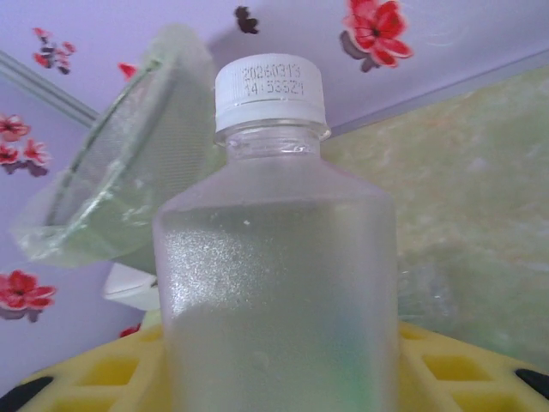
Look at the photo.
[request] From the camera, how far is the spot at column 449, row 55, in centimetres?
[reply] 43.1 centimetres.
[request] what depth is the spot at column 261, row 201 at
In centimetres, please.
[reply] 6.4 centimetres.
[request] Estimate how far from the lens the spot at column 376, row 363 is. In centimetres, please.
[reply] 6.6 centimetres.
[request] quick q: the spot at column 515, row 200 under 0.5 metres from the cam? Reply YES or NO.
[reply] YES.
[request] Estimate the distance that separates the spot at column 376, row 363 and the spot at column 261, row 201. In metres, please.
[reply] 0.040 metres.
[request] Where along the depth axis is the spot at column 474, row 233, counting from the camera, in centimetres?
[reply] 33.7 centimetres.
